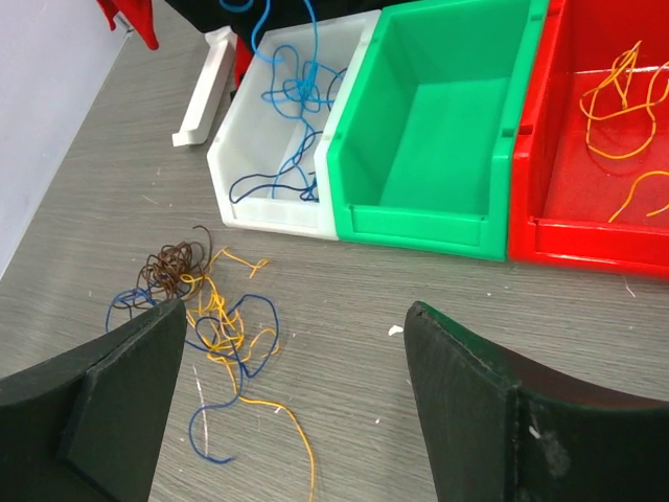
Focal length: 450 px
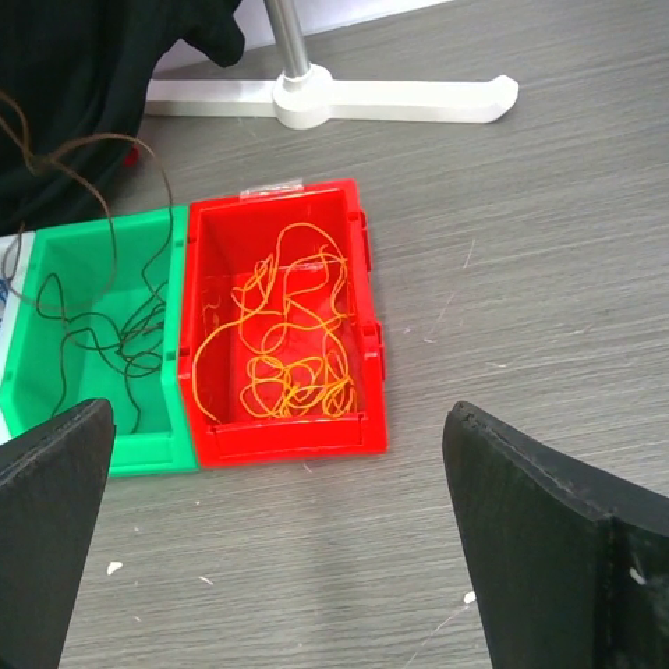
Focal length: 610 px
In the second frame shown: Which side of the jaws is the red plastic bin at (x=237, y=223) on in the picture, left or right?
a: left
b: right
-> a
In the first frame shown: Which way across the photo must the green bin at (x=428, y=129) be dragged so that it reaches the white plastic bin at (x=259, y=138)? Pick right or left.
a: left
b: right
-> a
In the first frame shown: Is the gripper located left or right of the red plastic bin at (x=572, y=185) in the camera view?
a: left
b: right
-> a
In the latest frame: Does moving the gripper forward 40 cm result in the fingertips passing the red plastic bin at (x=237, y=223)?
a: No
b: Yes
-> b
